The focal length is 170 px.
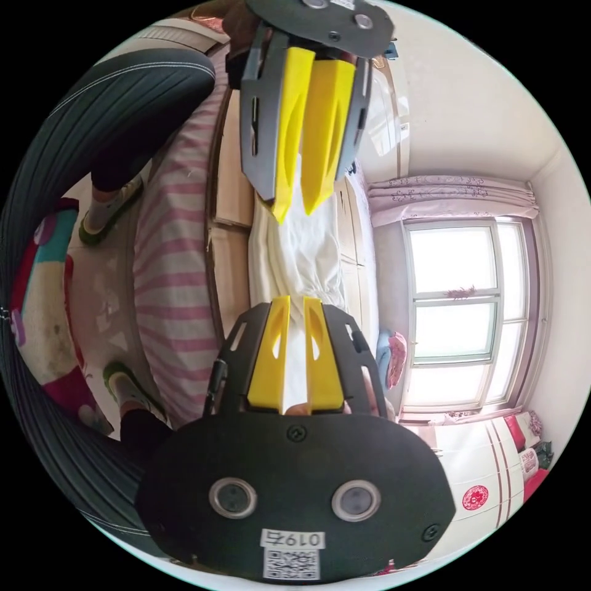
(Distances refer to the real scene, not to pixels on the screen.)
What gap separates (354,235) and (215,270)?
112.9 cm

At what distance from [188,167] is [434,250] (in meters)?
4.014

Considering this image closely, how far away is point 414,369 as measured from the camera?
10.350ft

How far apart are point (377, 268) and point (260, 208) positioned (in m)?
3.269

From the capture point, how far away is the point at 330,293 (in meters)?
0.406

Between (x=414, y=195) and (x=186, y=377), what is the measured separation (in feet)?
11.936

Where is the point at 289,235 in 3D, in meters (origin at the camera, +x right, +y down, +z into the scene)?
(-0.009, -0.128, 0.314)

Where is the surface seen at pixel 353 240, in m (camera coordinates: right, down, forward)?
(0.376, -0.399, 1.030)

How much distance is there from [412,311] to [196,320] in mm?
3638

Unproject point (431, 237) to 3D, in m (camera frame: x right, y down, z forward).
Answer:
(2.793, -1.324, 2.712)

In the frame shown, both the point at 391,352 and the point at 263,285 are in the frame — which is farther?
the point at 391,352

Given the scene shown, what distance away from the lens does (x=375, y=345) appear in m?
2.353

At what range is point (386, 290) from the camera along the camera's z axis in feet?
9.887

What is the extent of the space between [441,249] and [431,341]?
1.942 m

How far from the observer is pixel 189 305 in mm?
222

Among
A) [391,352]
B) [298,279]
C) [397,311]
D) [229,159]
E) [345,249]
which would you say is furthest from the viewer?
[397,311]

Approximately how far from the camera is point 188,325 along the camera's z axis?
22.5cm

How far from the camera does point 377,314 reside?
2809 millimetres

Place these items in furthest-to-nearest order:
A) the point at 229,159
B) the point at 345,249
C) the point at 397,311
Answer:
the point at 397,311 → the point at 345,249 → the point at 229,159

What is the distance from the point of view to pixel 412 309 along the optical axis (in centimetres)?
288.6

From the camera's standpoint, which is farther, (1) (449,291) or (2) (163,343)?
(1) (449,291)

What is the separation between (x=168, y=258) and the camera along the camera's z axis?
0.211m

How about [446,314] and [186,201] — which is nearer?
[186,201]
